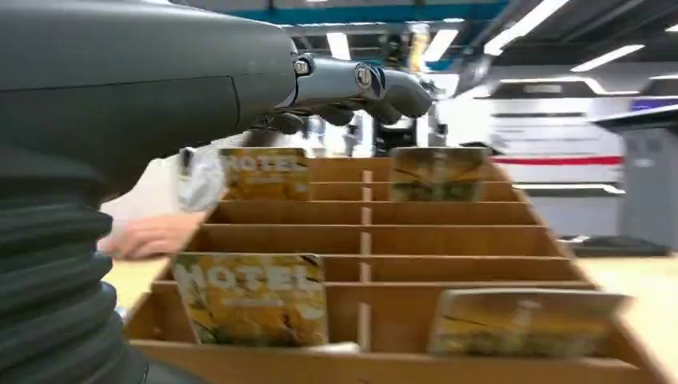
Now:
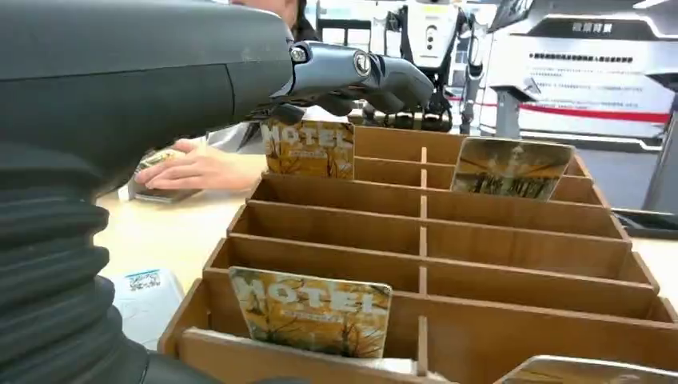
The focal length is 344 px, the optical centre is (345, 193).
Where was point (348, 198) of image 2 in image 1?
[299, 214]
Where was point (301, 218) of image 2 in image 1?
[252, 232]
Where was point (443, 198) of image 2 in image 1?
[385, 208]
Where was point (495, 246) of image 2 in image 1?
[430, 242]
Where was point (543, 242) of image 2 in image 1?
[472, 235]
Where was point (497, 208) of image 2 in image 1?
[433, 212]
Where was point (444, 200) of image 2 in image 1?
[386, 210]
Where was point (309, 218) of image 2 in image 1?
[260, 231]
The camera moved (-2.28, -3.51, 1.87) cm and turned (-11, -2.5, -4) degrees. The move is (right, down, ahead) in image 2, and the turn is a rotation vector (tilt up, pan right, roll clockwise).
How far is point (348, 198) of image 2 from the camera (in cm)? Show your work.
Match in image 1: (299, 214)
Lens distortion: small
With the camera's turn undone = (299, 214) rotated by (11, 2.5, 4) degrees = (315, 145)
Shift in y = 145 - 198 = -53 px
Pixels from centre = 145 - 193 = -48 px
Depth = (focal length × move down - pixels from centre × move ahead) / shift = (344 × (-3.51) - (-48) × 1.87) / (-53) = (-1207.44 - (-89.76)) / (-53) = -1117.68 / (-53) = 21.1 cm
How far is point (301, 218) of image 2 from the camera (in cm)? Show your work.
Match in image 1: (252, 232)
Lens distortion: small
With the camera's turn undone = (252, 232) rotated by (11, 2.5, 4) degrees = (268, 160)
Shift in y = 160 - 218 = -58 px
Pixels from centre = 160 - 193 = -33 px
Depth = (focal length × move down - pixels from centre × move ahead) / shift = (344 × (-3.51) - (-33) × 1.87) / (-58) = (-1207.44 - (-61.71)) / (-58) = -1145.73 / (-58) = 19.8 cm
